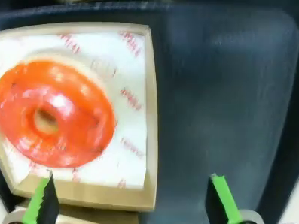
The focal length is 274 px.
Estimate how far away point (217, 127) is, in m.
0.205
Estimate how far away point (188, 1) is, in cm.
16.2
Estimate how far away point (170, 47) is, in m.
0.180
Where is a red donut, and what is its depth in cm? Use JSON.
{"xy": [52, 113], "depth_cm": 18.0}
